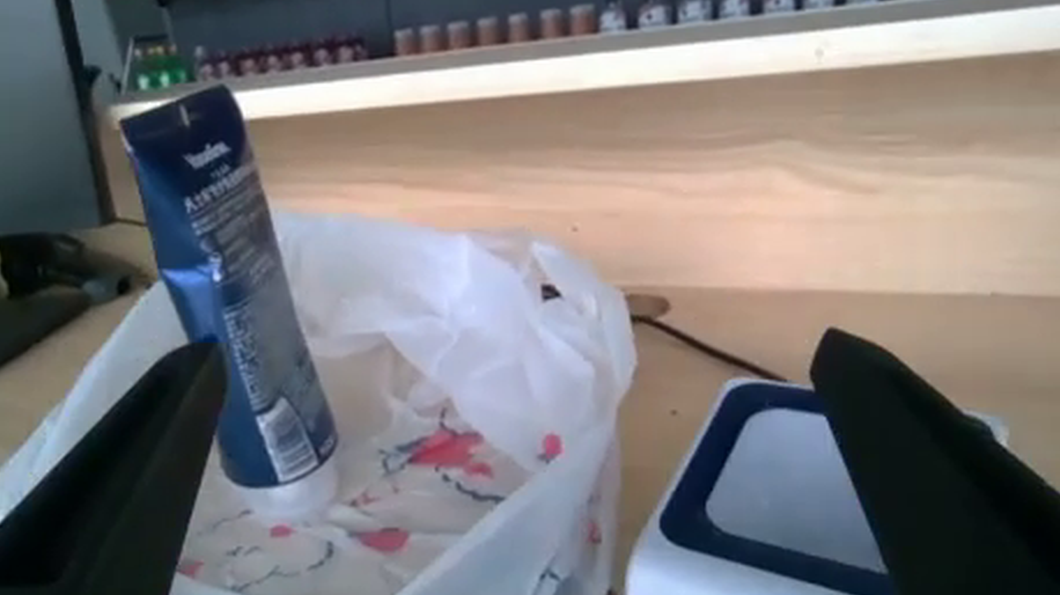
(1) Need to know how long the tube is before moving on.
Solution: 0.167 metres.
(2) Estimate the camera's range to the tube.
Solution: 0.306 metres.
